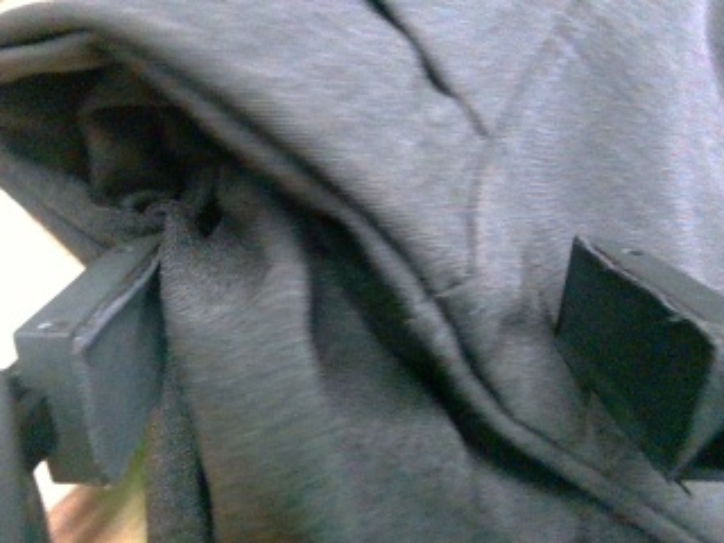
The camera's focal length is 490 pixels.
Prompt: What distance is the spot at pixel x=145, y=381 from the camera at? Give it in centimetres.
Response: 8 centimetres from the camera.

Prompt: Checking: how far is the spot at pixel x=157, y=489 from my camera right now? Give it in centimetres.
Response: 8 centimetres, roughly.

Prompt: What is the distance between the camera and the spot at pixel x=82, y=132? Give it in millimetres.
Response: Around 92 millimetres.

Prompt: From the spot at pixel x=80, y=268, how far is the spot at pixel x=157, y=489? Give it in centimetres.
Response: Around 4 centimetres, point to point.

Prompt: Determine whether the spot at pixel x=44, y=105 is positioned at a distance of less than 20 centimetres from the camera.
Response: yes

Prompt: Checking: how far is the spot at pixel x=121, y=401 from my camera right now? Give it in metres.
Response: The spot at pixel x=121, y=401 sits about 0.07 metres away.

